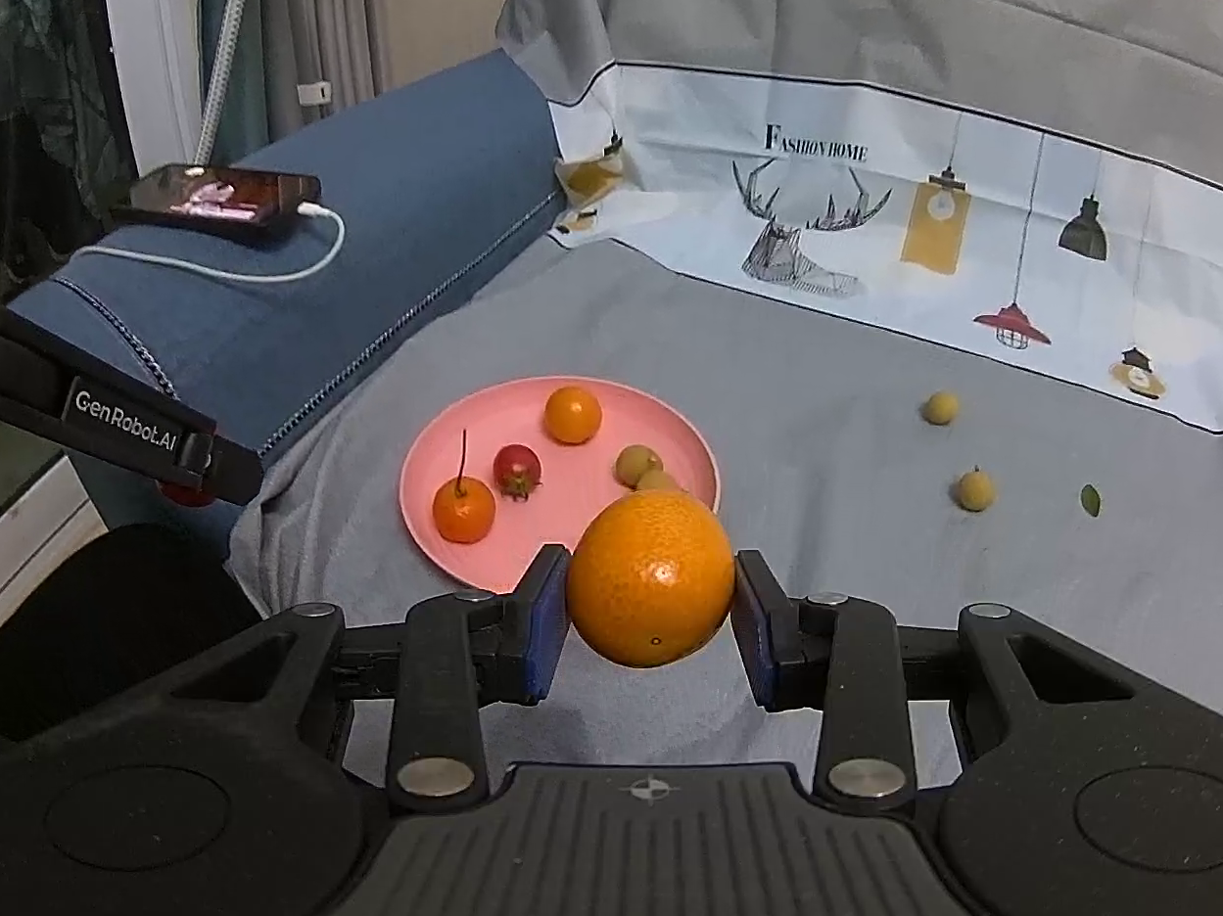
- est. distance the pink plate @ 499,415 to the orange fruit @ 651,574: 40.8 cm
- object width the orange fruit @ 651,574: 3.0 cm
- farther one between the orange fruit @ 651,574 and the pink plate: the pink plate
